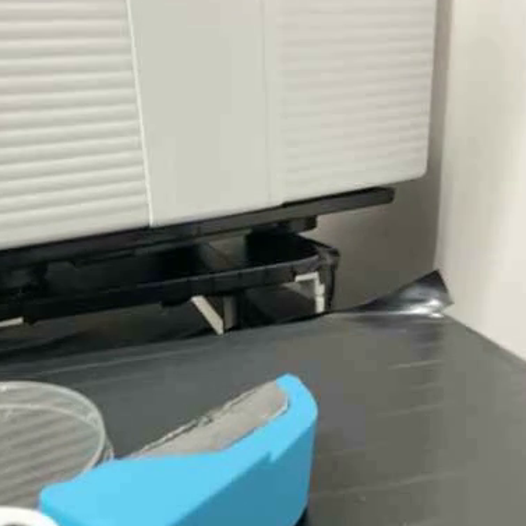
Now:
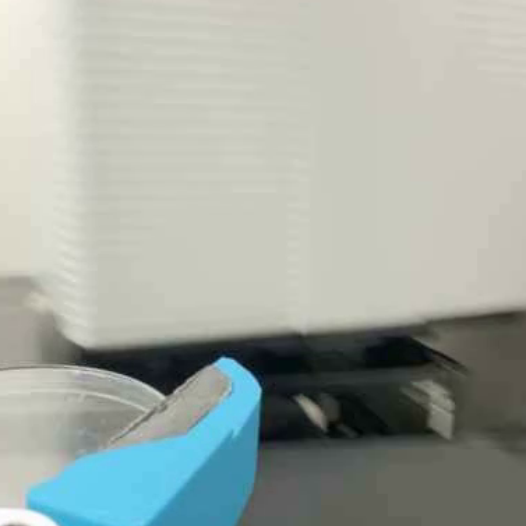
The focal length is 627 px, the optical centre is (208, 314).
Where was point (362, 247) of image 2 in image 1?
[210, 126]
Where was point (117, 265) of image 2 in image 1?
out of view
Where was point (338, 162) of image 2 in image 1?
[170, 27]
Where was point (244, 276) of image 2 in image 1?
[82, 168]
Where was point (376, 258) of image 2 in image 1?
[226, 138]
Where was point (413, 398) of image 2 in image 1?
[288, 288]
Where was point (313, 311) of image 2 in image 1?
[165, 202]
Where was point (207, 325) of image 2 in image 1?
[47, 227]
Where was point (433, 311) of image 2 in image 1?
[294, 192]
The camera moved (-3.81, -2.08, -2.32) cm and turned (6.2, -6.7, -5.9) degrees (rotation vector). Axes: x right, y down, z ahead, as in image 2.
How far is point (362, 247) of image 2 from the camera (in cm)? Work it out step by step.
In image 1: (210, 126)
Lens distortion: small
Without the rotation = (210, 126) rotated by (-6.2, 6.7, 5.9) degrees = (298, 201)
Shift in x = 298 - 362 = -64 px
Pixels from centre = 298 - 208 = 90 px
Depth = (focal length × move right - pixels from centre × move ahead) / shift = (627 × (-3.81) - 90 × (-2.32)) / (-64) = (-2388.87 - (-208.8)) / (-64) = -2180.07 / (-64) = 34.1 cm
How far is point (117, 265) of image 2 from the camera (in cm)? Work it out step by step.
In image 1: out of view, so can't triangulate
Depth ≈ 32.4 cm
